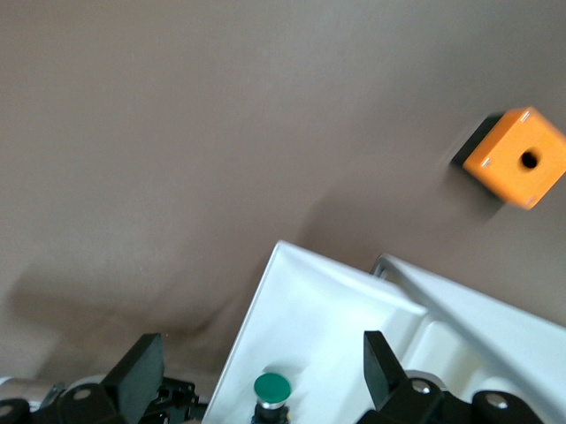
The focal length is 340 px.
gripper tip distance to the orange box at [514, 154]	13 inches
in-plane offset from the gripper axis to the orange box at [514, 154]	10 inches right and 4 inches up
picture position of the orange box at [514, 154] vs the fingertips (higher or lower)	higher
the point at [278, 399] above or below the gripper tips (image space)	below
